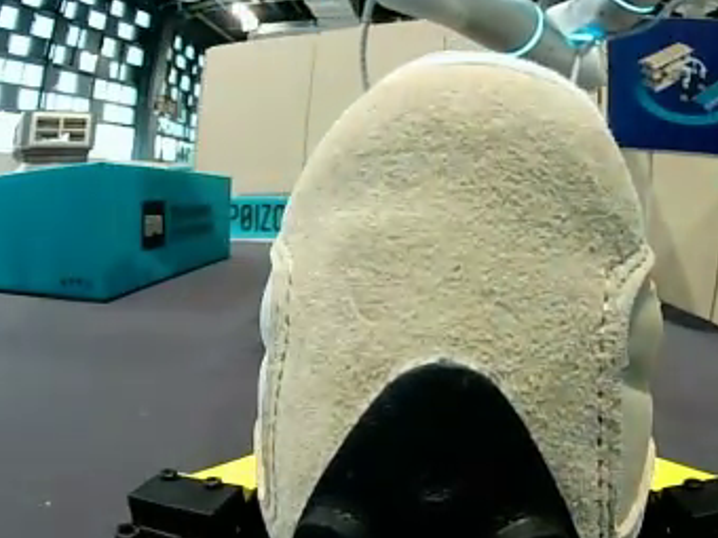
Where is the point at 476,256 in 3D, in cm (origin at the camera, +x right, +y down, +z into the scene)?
(1.6, -0.2, 5.8)

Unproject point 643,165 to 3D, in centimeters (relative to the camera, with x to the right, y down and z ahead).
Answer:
(128.6, -50.0, 172.1)

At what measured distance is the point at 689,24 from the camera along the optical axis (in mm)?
1316

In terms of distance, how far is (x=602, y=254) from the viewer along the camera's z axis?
57mm

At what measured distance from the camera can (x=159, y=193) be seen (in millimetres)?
512

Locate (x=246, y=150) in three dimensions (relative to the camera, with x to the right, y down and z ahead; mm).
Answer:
(-707, -707, 2601)

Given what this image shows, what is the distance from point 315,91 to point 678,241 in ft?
7.143

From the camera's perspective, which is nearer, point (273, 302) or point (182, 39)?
point (273, 302)

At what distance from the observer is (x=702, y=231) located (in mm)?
1826

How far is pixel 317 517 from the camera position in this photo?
51 mm

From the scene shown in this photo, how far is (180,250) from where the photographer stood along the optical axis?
1.898ft

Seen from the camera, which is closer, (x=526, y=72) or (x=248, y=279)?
(x=526, y=72)

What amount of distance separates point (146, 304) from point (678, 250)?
236.6 cm

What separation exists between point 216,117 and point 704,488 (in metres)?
2.904

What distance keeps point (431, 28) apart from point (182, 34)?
601.5 cm

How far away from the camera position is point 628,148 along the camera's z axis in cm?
162.2

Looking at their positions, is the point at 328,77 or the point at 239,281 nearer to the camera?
the point at 239,281

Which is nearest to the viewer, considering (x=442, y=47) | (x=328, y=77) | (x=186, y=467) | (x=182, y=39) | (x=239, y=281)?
(x=186, y=467)

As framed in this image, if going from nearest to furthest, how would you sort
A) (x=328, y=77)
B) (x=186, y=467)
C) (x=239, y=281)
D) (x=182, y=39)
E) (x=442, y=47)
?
(x=186, y=467)
(x=239, y=281)
(x=442, y=47)
(x=328, y=77)
(x=182, y=39)

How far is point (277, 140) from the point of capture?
100.31 inches

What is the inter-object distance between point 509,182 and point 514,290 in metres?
0.015

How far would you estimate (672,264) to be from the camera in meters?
1.900

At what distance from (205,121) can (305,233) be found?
9.465 feet
